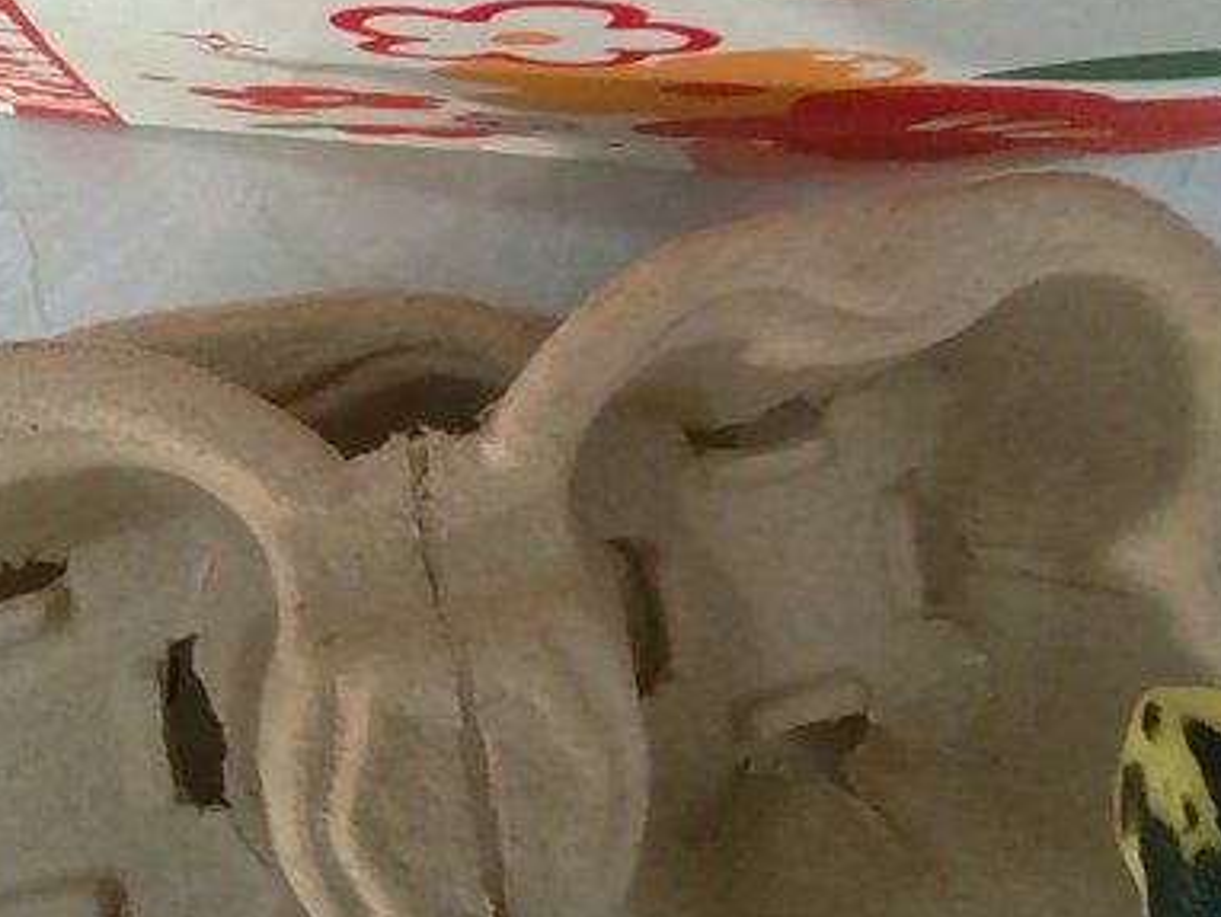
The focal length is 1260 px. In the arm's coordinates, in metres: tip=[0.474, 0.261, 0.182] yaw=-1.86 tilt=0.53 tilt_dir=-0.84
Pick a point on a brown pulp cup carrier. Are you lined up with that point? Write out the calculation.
Brown pulp cup carrier: at (468, 605)
Where the gripper would land: (431, 640)
Gap right in the picture ≈ 0.004 m
Gap up in the picture ≈ 0.003 m
Picture right, in the arm's axes = (cos(yaw), sin(yaw)) = (cos(-1.86), sin(-1.86)) = (-0.285, -0.958)
Picture up, in the arm's axes = (-sin(yaw), cos(yaw)) = (0.958, -0.285)
Move = gap right × picture right + gap up × picture up = 0.004 × (-0.285, -0.958) + 0.003 × (0.958, -0.285) = (0.002, -0.005) m
New position = tip + move = (0.474, 0.261) + (0.002, -0.005) = (0.476, 0.256) m
Length of the move = √(0.002² + (-0.005)²) = 0.005 m
Lined up (within 0.02 m)? 0.005 < 0.02, so yes
